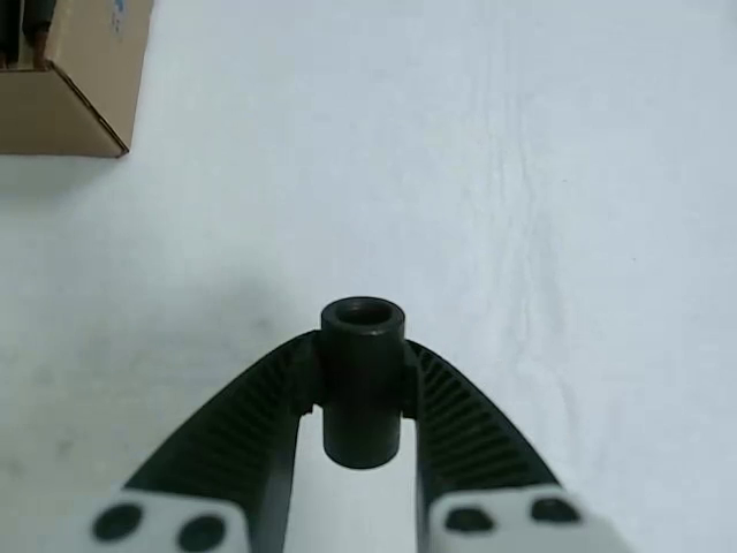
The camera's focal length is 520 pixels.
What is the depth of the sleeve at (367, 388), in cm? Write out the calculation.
Physical span ≈ 4.3 cm
Edges: (363, 297), (371, 468)
Span in the image = √((371 - 363)² + (468 - 297)²) = 171 px
Depth = focal length × physical span / span in the image = 520 × 4.3 / 171 = 13.1 cm
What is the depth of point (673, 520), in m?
0.167
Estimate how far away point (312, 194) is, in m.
0.199
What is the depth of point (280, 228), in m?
0.194
